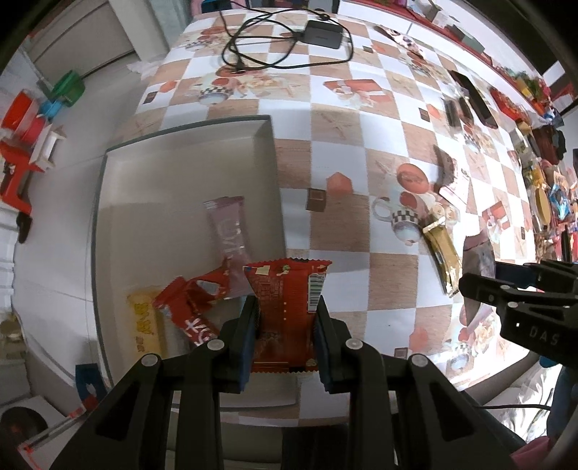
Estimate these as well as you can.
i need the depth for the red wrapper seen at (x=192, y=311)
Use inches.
6.7 in
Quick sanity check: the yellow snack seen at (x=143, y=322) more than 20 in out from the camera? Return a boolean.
false
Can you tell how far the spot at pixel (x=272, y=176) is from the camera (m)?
0.225 m
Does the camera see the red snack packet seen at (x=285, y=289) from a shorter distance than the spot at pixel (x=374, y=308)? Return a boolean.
true
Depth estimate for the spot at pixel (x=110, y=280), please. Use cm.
19.9 cm
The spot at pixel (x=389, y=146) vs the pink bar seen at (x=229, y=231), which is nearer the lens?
the pink bar seen at (x=229, y=231)
